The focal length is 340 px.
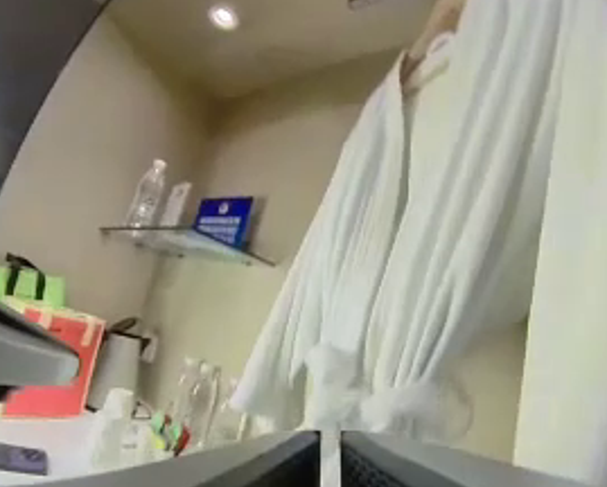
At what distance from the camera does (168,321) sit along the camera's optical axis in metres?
1.036

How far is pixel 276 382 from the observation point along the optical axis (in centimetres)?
47.0

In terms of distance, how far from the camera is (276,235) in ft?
2.885

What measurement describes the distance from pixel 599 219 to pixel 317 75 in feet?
3.300

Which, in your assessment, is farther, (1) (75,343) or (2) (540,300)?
(1) (75,343)

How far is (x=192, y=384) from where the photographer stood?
81.9 centimetres

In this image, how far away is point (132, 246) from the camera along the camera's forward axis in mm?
1111

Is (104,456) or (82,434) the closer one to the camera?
(104,456)

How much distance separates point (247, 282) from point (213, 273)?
5.93 inches

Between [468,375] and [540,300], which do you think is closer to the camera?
[540,300]

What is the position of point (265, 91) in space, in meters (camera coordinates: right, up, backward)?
(-0.143, 0.546, -1.170)

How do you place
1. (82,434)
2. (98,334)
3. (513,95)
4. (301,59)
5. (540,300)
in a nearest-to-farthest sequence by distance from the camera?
1. (540,300)
2. (513,95)
3. (82,434)
4. (98,334)
5. (301,59)

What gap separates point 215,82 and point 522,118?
1248mm

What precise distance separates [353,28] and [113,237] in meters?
0.974

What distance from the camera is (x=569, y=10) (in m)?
0.222

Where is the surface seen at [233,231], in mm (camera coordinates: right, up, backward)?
(-188, 34, -912)

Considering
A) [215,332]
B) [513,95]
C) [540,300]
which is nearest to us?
[540,300]

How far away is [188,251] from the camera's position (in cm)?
98.9

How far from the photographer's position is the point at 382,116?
48.3cm

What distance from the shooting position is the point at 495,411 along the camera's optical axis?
0.452 metres

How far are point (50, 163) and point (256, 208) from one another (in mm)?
641

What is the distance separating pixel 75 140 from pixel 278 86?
0.683 metres

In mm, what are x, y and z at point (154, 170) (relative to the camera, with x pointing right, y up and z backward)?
(-440, 216, -964)
